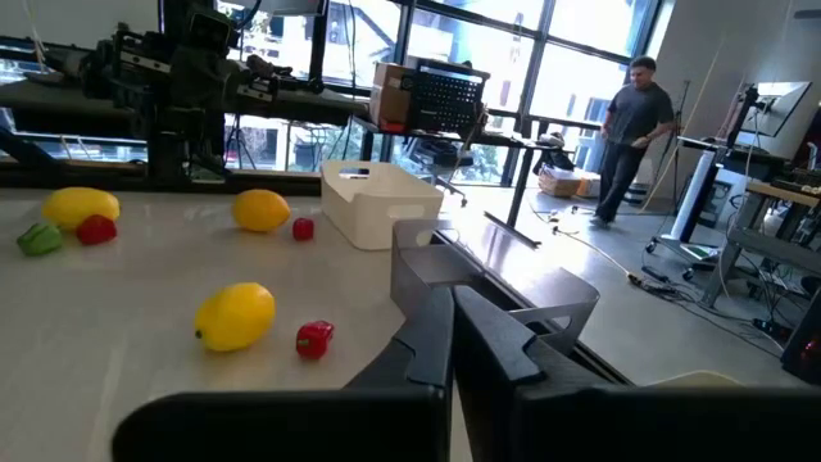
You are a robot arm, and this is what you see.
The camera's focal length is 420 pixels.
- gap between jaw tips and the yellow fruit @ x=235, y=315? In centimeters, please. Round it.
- 27 centimeters
